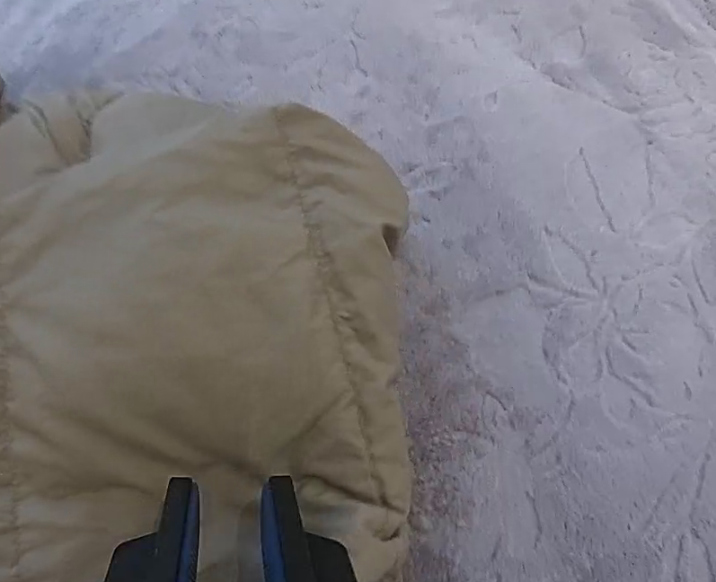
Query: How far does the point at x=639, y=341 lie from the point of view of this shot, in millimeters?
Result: 163 mm.
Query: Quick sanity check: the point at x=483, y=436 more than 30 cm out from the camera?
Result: No.
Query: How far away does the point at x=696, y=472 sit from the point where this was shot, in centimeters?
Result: 14.2 cm.
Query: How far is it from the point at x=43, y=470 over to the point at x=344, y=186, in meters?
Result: 0.110 m.
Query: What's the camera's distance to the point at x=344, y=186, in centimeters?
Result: 15.1 cm.
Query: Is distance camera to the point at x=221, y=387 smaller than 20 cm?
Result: Yes.
